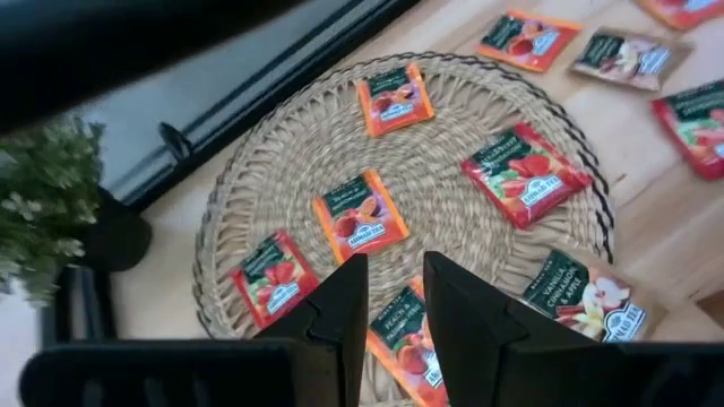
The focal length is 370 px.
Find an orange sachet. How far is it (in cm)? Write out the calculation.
Position in the image: (393, 94)
Opposite edges: (363, 110), (424, 89)
Span in the image = sqrt((424 - 363)^2 + (110 - 89)^2) = 65 px
True span: about 6.4 cm
Depth = focal length * true span / span in the image = 370 * 6.4 / 65 = 36.4 cm
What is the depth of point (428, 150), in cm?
33.4
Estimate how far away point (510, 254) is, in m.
0.272
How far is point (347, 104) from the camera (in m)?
0.392
